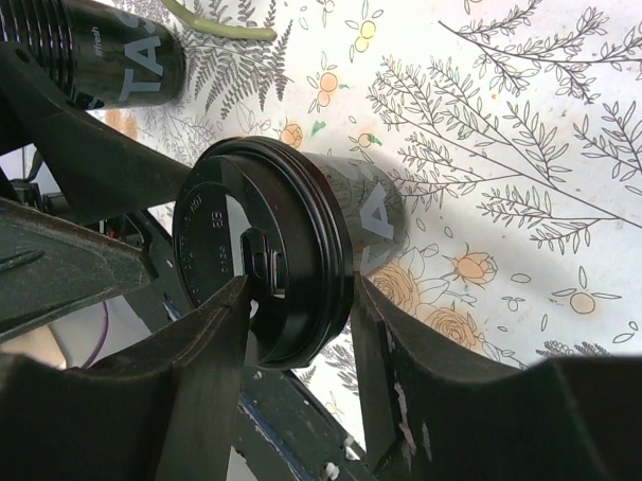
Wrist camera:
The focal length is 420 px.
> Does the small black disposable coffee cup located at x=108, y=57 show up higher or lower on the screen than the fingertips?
higher
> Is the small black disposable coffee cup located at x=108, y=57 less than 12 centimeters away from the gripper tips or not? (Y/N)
N
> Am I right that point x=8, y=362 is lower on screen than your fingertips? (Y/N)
Y
